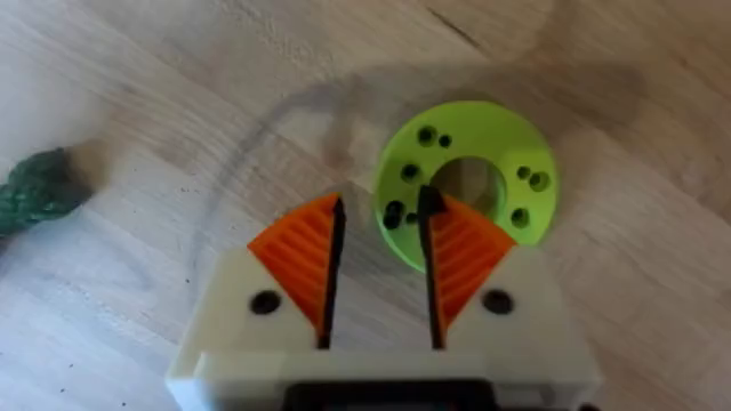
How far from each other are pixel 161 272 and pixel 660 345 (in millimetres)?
285

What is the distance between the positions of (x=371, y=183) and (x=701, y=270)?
189mm

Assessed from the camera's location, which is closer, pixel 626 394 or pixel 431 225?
pixel 431 225

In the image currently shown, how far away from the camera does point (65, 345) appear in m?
0.240

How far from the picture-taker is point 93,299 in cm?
23.7

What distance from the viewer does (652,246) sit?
0.230 meters

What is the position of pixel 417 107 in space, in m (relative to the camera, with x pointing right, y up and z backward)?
(0.025, 0.049, -0.222)

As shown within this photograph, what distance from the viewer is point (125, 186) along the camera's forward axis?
0.750ft

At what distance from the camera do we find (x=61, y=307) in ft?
0.779

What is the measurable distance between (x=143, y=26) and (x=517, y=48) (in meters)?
0.196

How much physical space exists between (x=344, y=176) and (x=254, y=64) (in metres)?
0.076

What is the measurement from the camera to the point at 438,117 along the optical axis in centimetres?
20.4

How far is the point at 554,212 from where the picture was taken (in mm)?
228

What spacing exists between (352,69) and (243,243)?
112 mm

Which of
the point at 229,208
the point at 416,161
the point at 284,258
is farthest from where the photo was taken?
the point at 229,208

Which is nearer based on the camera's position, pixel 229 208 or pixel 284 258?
pixel 284 258

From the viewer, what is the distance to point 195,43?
21.9cm

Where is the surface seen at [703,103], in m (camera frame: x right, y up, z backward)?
(0.175, 0.051, -0.220)

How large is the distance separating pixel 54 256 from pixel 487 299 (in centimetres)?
23.5

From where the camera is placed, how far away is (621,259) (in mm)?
231

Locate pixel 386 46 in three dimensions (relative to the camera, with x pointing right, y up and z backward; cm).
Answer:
(0.8, 8.0, -21.8)

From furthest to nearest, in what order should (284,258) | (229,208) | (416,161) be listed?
(229,208) → (416,161) → (284,258)
